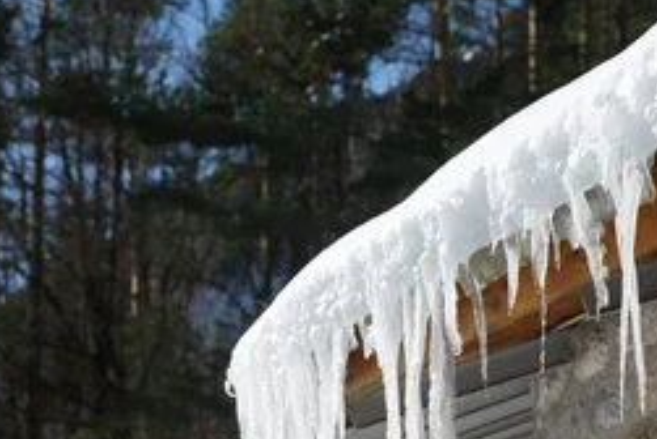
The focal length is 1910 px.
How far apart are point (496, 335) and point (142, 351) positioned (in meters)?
10.2

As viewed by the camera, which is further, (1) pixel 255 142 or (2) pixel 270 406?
(1) pixel 255 142

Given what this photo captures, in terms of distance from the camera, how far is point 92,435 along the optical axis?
1233cm

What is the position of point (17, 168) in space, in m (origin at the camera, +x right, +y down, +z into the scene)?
(-2.21, -0.36, 13.62)

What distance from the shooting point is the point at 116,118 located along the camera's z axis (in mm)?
12699

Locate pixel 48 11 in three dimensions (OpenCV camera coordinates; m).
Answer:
(-2.02, -1.50, 13.86)

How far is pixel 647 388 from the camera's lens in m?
3.13

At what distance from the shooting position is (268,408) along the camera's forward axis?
342 centimetres

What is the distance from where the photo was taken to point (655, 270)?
10.0 ft

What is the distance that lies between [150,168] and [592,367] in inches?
420

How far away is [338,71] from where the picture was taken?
13433 mm

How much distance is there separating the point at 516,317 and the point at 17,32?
11020mm

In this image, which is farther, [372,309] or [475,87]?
[475,87]

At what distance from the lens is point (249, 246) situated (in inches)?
519

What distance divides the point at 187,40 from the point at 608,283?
36.8ft

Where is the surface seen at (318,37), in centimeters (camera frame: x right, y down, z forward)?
(-7, -126, 1329)

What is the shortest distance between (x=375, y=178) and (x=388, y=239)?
9.34 metres

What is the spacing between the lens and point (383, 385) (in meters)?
3.39

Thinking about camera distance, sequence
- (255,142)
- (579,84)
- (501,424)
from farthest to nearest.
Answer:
(255,142) → (501,424) → (579,84)

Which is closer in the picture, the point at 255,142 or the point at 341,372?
the point at 341,372

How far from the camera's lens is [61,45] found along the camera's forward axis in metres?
13.7

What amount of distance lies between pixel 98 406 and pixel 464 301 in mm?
10033

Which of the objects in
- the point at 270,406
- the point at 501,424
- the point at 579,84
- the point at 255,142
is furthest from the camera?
the point at 255,142
